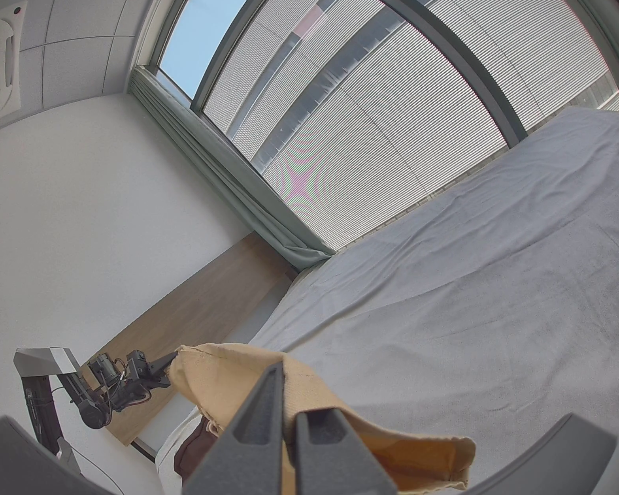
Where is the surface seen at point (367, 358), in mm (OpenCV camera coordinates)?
(136, 247, 423)

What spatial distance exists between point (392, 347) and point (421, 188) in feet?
3.141

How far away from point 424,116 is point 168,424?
194.7 cm

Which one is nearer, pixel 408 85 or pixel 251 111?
pixel 408 85

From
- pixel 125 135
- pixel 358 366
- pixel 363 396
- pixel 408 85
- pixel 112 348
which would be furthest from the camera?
pixel 125 135

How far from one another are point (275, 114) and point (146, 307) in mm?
1372

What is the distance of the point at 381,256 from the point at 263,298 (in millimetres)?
801

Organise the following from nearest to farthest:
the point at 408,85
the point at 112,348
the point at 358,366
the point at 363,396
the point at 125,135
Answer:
the point at 363,396 → the point at 358,366 → the point at 112,348 → the point at 408,85 → the point at 125,135

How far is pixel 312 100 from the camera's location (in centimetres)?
106.9

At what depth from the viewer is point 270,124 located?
1225 millimetres

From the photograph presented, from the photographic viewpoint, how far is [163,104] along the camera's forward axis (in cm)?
122.4

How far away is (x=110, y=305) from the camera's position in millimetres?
704

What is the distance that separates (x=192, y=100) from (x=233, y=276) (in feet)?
4.959

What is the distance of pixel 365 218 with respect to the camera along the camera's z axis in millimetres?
1256

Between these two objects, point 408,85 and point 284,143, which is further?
point 284,143

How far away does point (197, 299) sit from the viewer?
1.000 metres

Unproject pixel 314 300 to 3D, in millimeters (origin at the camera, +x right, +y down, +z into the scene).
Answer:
(23, 245, 929)

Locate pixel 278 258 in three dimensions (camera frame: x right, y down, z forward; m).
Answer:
(-0.229, 0.080, 1.530)

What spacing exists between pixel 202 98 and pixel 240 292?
1566 millimetres

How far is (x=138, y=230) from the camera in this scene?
0.976 m

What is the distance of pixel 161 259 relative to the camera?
1.002 meters

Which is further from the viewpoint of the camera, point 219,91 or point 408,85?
point 219,91

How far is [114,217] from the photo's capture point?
35.34 inches
